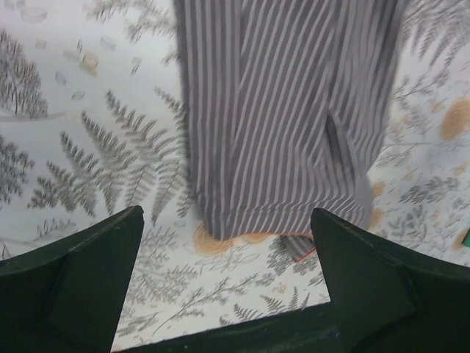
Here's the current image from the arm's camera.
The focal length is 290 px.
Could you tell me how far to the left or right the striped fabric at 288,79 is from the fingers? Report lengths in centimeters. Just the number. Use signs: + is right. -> 4.1
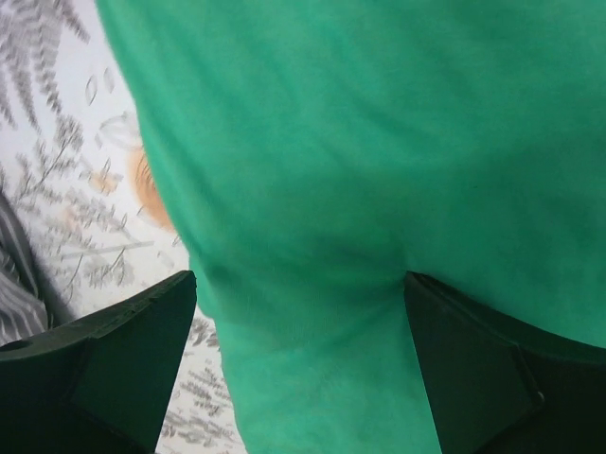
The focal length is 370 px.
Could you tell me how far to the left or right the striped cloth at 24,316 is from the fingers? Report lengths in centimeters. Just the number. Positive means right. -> -18.2
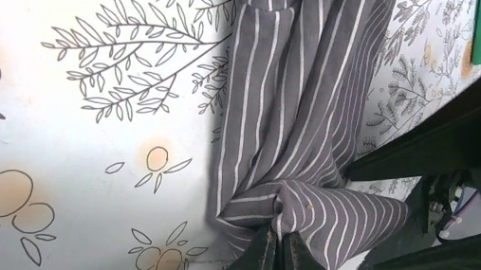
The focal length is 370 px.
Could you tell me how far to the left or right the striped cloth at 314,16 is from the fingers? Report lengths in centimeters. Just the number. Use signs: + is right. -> 1.3
